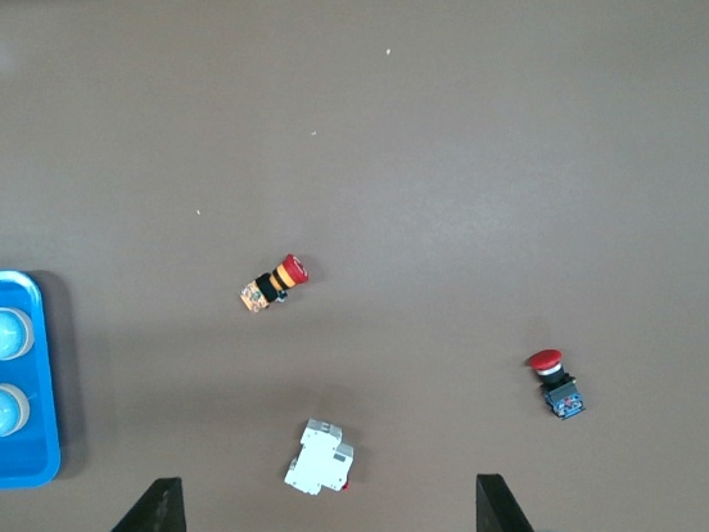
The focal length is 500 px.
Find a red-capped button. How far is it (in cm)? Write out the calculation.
Position in the image: (546, 359)
Edge pixels: (531, 367), (561, 352)
Size in the image = √((561 − 531)² + (367 − 352)²) = 34 px
Real size ≈ 3.8 cm
Distance from the camera = focal length × real size ÷ size in the image = 500 × 3.8 ÷ 34 = 55.9 cm
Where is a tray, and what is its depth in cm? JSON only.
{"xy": [21, 459], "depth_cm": 62.1}
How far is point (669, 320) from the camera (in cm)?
60.0
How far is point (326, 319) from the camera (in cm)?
60.7
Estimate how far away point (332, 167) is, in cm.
59.0
